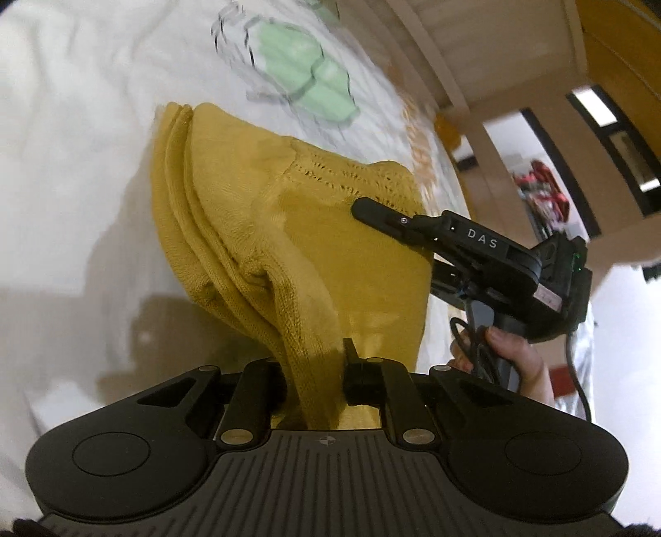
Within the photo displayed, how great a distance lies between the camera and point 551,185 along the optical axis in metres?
1.357

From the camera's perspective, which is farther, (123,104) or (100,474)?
(123,104)

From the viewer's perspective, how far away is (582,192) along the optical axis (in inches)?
32.80

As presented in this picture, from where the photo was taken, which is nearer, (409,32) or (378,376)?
(378,376)

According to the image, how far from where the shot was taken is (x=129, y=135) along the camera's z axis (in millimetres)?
137

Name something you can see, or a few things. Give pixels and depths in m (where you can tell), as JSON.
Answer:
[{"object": "doorway", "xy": [537, 190], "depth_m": 1.391}, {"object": "white printed bedsheet", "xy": [74, 174], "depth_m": 0.106}, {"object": "mustard-yellow knit garment", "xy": [289, 215]}, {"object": "pale wooden bed rail", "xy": [438, 66], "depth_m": 1.025}]

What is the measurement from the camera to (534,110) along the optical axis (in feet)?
3.305

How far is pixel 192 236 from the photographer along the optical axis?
126 mm

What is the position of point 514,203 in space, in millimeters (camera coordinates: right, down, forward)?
(732, -285, 1013)

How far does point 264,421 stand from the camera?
2.62 inches

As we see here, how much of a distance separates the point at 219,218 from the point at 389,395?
0.318 feet

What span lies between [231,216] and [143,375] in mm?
81

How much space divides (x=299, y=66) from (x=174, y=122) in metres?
0.298

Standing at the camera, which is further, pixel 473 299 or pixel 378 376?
pixel 473 299

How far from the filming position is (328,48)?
0.461 metres

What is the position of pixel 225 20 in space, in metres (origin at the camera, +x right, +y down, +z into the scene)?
(-0.119, -0.300, 0.252)

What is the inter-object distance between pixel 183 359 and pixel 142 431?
0.081 metres

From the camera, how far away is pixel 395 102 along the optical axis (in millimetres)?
736
